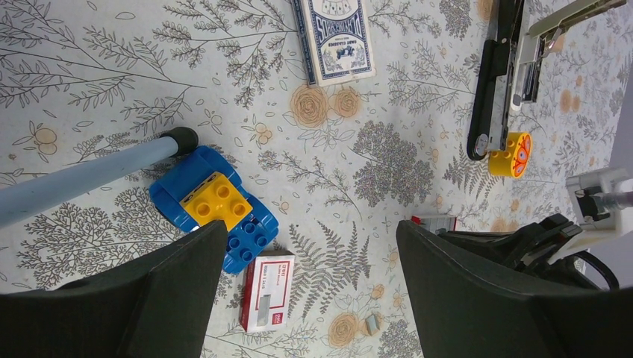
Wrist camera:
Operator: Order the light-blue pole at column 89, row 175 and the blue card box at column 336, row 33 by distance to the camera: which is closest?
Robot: The light-blue pole is closer to the camera.
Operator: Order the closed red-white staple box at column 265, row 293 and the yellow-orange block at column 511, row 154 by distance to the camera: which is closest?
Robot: The closed red-white staple box is closer to the camera.
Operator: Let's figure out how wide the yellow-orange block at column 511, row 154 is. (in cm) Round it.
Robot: Just about 5 cm.
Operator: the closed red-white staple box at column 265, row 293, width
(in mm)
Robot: Around 41 mm across.
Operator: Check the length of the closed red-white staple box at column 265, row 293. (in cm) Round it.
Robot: Approximately 7 cm.
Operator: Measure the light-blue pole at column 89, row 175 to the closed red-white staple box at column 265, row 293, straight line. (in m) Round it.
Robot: approx 0.17 m
